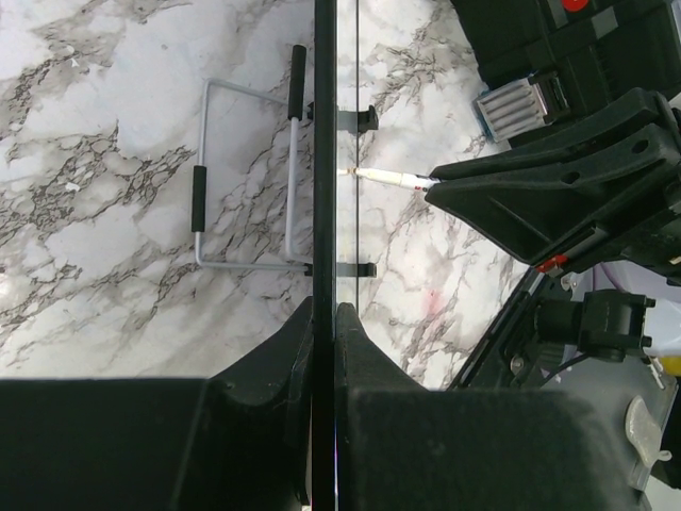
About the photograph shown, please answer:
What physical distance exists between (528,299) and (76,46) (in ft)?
1.947

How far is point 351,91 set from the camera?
0.426m

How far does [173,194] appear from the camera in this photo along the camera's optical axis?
32.3cm

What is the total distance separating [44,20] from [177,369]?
10.22 inches

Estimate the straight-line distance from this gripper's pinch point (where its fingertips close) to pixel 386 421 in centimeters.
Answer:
11.7

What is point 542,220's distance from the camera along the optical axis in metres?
0.246

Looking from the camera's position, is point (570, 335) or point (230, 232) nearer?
point (230, 232)

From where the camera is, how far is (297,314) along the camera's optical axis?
12.5 cm

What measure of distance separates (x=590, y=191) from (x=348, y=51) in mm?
300

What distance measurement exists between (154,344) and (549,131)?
50.9 cm

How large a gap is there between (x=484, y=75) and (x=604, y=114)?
0.368 metres

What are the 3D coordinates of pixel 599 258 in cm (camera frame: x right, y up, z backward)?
(14.9, 0.1, -24.1)

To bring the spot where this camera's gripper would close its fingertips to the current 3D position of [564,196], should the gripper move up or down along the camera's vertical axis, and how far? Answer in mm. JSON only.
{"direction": "up", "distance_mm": 54}

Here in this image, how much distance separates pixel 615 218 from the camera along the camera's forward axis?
0.741 ft

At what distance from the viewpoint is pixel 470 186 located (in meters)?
0.247

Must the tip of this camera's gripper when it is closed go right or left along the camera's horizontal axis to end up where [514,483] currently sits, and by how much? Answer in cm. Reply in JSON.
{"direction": "right", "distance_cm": 1.9}

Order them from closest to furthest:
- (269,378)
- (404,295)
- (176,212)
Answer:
1. (269,378)
2. (176,212)
3. (404,295)

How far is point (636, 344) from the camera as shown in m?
0.478

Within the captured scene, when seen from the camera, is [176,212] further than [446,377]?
No

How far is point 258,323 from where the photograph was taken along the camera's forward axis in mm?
362

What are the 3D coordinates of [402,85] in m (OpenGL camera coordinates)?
(0.068, 0.199, -0.473)

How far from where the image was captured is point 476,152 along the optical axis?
548 mm

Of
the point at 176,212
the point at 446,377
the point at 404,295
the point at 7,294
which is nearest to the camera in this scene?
the point at 7,294

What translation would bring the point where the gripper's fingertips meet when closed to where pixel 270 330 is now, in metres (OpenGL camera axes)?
(-0.058, -0.043, -0.220)

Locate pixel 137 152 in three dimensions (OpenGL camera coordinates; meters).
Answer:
(-0.153, 0.080, -0.308)
